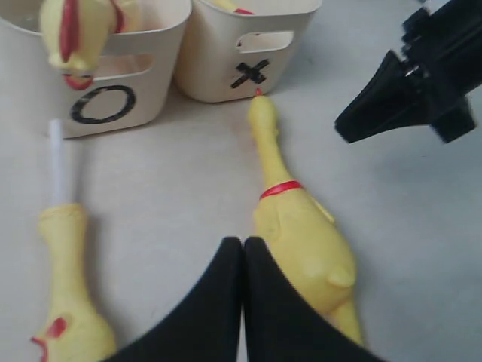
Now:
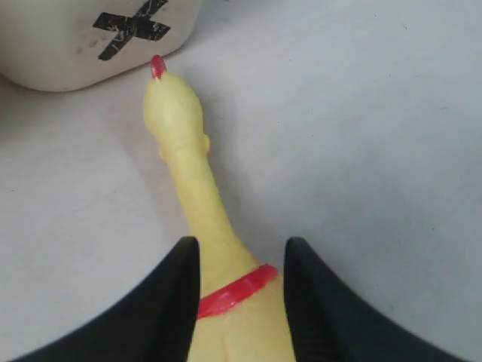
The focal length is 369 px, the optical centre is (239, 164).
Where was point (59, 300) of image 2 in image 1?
[194, 188]
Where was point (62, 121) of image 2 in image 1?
[203, 115]
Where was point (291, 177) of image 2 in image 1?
[319, 167]
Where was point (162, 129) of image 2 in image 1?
[256, 119]
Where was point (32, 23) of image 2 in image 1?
[214, 61]
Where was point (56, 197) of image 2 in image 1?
[197, 146]
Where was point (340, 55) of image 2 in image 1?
hidden
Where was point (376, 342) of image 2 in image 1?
on the gripper
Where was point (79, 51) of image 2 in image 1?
[225, 79]
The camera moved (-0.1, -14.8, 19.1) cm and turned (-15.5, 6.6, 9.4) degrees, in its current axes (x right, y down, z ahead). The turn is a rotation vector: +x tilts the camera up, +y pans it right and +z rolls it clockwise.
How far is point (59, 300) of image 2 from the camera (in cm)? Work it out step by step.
Match in image 1: (194, 188)
Lens distortion: small
Without the rotation = (194, 188) rotated by (15.5, -6.6, -9.4) degrees = (145, 98)
Shift in y = 98 - 300 = -202 px
Pixels from centre = 98 - 164 = -66 px
Depth = (focal length · move down - pixels from centre · move ahead) / shift = (369 · (-14.8) - (-66) · 19.1) / (-202) = (-5461.2 - (-1260.6)) / (-202) = -4200.6 / (-202) = 20.8 cm
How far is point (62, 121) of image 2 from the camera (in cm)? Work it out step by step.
Match in image 1: (203, 115)
Lens distortion: small
Without the rotation = (203, 115) rotated by (15.5, -6.6, -9.4) degrees = (138, 16)
Shift in y = 16 - 121 = -105 px
Pixels from centre = 16 - 164 = -148 px
Depth = (focal length · move down - pixels from centre · move ahead) / shift = (369 · (-14.8) - (-148) · 19.1) / (-105) = (-5461.2 - (-2826.8)) / (-105) = -2634.4 / (-105) = 25.1 cm
